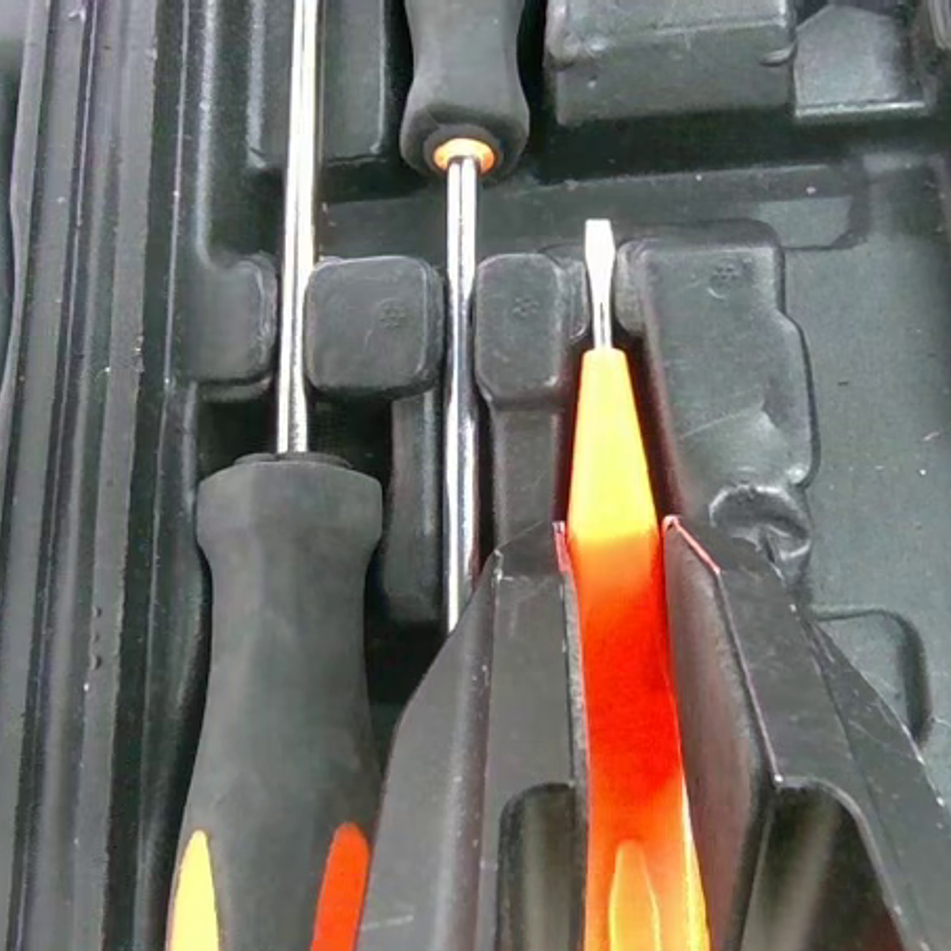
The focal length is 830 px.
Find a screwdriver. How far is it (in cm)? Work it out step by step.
Position in the image: (284, 788)
Opposite edges: (198, 500), (380, 513)
Size in pixels = √((380 − 198)² + (513 − 500)²) = 182 px
True size ≈ 2.4 cm
Distance = focal length × true size ÷ size in pixels = 830 × 2.4 ÷ 182 = 10.9 cm
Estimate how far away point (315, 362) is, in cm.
11.7
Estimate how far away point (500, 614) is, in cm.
8.0
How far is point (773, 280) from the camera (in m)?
0.112
